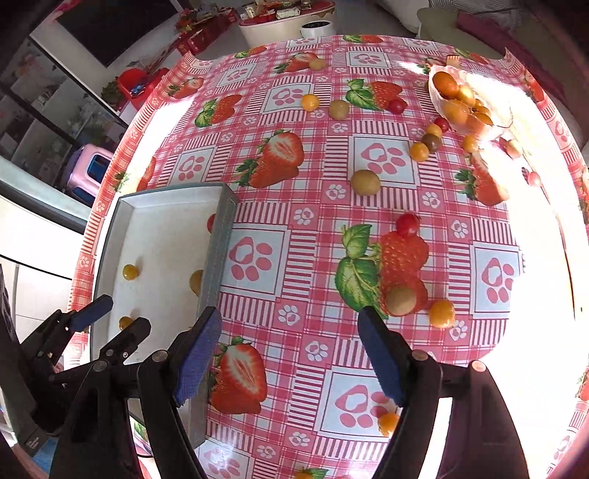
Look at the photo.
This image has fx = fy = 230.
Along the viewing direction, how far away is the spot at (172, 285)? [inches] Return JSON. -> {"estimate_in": 9.3}
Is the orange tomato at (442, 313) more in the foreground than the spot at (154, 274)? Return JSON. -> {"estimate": true}
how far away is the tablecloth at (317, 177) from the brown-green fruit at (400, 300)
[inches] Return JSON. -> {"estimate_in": 5.8}
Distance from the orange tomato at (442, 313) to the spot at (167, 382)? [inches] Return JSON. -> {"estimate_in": 7.2}
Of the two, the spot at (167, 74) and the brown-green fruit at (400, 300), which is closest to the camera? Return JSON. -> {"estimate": "brown-green fruit at (400, 300)"}
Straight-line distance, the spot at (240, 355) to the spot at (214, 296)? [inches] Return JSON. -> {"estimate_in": 2.5}
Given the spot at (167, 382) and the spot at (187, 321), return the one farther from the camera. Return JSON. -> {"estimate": "spot at (187, 321)"}
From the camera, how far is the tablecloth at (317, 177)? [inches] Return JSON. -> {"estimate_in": 9.0}
